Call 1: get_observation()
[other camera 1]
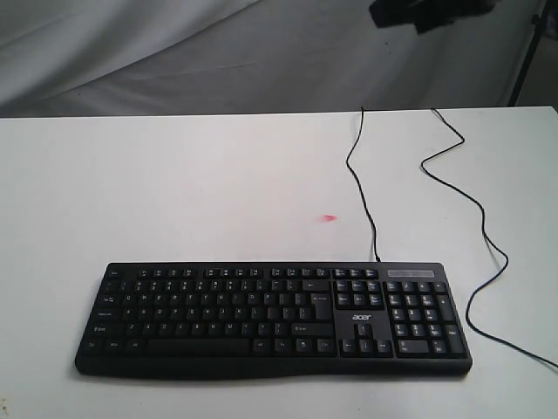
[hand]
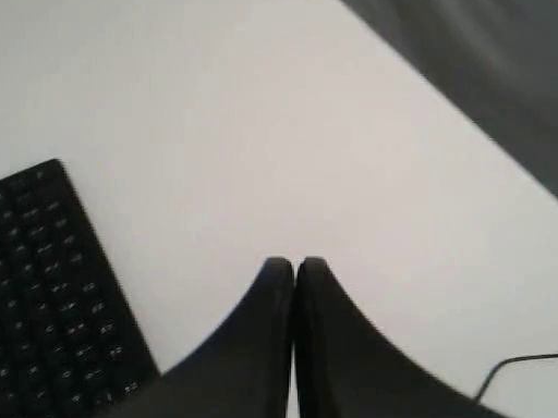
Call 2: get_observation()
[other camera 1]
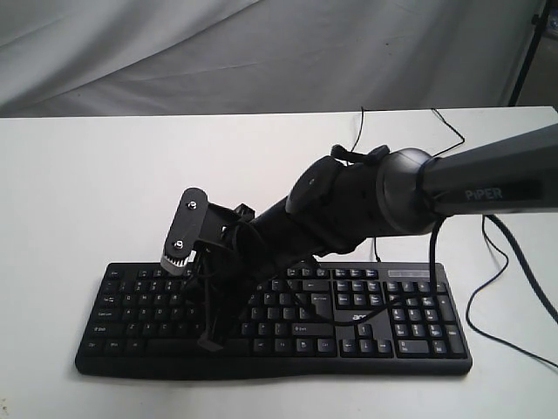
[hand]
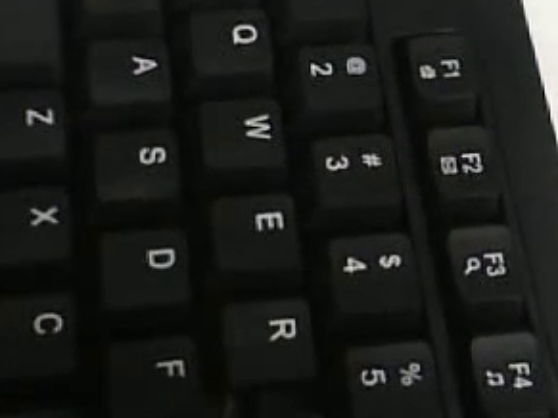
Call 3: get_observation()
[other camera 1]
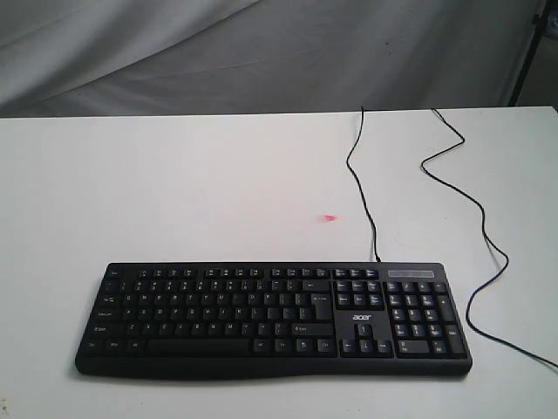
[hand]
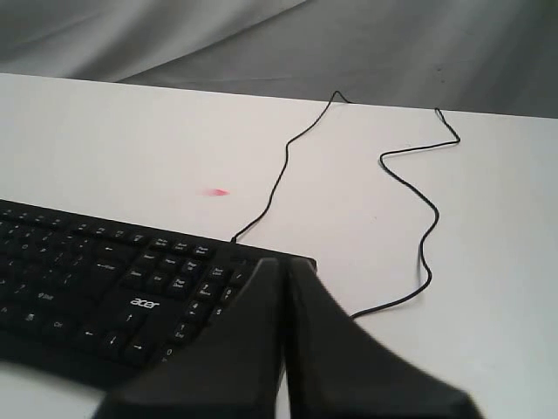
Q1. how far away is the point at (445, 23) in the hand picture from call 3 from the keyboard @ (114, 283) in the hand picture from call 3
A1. Around 107.6 cm, point to point.

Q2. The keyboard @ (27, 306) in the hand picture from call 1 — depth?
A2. It's about 42.1 cm away.

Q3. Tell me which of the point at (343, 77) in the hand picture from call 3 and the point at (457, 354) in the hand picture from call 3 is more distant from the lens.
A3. It would be the point at (343, 77) in the hand picture from call 3.

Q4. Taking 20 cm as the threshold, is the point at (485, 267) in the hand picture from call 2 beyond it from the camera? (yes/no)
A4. no

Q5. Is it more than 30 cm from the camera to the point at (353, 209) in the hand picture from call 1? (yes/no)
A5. yes

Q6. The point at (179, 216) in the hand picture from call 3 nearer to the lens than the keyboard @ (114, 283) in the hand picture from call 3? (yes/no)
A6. no

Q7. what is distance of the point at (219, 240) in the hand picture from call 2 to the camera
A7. I'd estimate 15.7 cm.

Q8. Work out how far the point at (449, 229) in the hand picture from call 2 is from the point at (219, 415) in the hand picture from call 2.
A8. They're about 6.8 cm apart.

